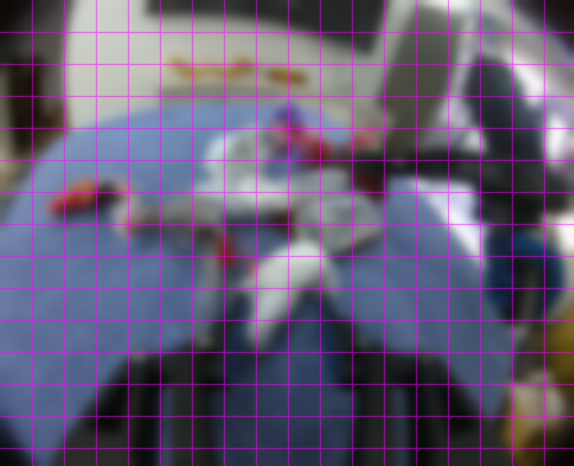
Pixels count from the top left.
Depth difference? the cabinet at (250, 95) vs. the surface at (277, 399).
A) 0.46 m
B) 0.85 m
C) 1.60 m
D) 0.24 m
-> B
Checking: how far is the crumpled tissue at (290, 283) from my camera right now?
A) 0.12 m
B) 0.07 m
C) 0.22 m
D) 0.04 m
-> A
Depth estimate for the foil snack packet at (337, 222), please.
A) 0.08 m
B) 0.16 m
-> B
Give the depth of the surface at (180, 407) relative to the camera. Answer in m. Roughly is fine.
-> 0.04 m
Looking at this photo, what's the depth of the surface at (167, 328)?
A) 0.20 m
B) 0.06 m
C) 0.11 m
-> C
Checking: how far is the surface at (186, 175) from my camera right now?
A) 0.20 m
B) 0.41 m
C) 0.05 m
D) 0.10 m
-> A
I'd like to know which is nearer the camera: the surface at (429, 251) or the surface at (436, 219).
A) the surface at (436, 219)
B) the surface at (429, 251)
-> B
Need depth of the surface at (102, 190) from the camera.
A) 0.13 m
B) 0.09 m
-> A
